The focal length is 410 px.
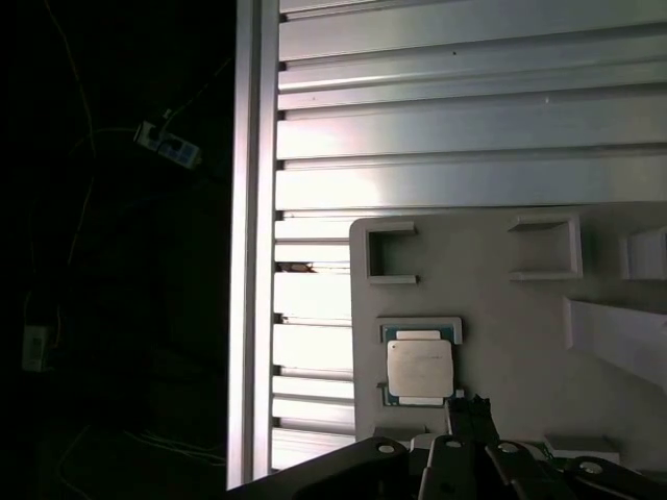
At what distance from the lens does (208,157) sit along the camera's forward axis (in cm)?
129.6

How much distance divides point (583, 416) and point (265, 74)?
32.5 cm

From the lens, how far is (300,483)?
0.088 metres

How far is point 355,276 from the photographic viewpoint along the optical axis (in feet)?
0.958

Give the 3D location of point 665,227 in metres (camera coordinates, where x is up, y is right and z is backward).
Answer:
(0.016, 0.178, -0.218)

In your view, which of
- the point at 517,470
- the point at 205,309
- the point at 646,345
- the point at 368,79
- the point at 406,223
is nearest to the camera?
the point at 517,470

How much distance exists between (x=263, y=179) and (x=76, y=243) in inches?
56.09

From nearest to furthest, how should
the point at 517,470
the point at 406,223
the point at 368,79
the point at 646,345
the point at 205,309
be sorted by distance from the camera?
the point at 517,470, the point at 646,345, the point at 406,223, the point at 368,79, the point at 205,309

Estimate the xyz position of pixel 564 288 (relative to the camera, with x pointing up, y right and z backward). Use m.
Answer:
(-0.019, 0.147, -0.258)

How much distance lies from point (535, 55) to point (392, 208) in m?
0.138

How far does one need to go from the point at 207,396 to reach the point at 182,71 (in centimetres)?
104.9

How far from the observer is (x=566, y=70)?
0.878 feet

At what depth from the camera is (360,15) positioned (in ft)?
1.008

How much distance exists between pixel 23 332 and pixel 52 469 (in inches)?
19.82

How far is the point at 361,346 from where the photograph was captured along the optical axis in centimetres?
28.9

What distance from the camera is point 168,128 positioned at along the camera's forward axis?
4.432 ft

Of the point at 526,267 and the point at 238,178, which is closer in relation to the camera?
the point at 526,267

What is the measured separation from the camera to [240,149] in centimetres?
31.8

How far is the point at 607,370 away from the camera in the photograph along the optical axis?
0.252 meters

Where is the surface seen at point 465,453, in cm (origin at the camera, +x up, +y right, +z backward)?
(-4.8, 3.3, -10.1)

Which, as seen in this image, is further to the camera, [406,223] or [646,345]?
[406,223]

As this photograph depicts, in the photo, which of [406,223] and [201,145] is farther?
[201,145]

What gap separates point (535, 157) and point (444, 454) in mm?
233
